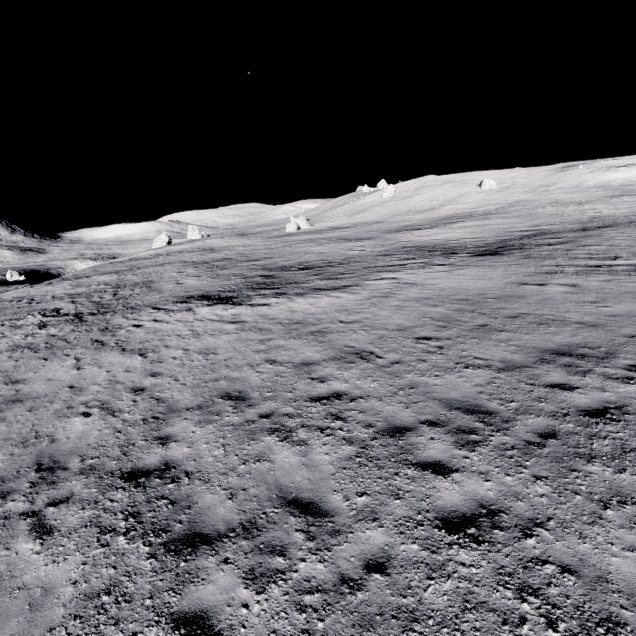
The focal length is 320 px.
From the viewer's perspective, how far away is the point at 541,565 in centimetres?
396

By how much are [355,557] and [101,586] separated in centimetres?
348

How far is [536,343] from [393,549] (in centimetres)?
791

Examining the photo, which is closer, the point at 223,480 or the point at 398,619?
the point at 398,619

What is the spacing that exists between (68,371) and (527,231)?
39.0 meters

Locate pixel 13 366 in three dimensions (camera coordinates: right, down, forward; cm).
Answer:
(-1241, 196, 1296)

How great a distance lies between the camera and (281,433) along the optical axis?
697cm

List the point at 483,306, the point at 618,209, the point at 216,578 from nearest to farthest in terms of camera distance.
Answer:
the point at 216,578 < the point at 483,306 < the point at 618,209

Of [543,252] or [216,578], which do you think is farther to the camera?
[543,252]

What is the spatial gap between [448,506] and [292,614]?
2.62 m

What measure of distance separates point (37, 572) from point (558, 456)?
841 centimetres

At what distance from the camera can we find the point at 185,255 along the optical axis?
170ft

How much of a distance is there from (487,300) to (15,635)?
1553cm

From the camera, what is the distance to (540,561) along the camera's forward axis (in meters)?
4.00

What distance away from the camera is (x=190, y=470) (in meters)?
6.24

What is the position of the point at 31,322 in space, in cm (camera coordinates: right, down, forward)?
(-1802, 28, 1998)

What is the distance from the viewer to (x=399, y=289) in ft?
56.6

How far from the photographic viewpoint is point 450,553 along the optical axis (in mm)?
4227

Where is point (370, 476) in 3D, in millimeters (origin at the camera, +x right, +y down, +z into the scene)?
(916, 2782, 5582)

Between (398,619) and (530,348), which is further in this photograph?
(530,348)

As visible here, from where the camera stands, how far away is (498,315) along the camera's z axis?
11984mm

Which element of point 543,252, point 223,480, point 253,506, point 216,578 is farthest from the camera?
point 543,252

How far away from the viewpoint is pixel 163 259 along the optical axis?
49531 millimetres
